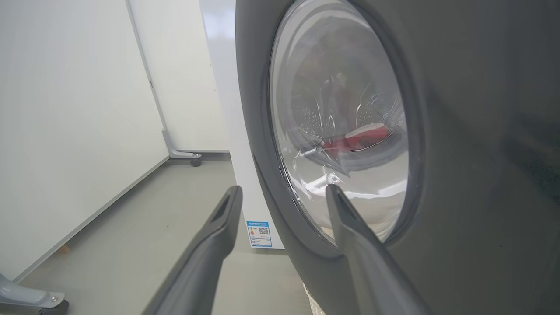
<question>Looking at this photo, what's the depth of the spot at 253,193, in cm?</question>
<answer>55.0</answer>
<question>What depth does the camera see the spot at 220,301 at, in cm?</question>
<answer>50.1</answer>
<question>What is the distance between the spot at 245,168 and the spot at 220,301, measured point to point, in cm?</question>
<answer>32.3</answer>
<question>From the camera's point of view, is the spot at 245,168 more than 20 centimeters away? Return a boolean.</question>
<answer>true</answer>
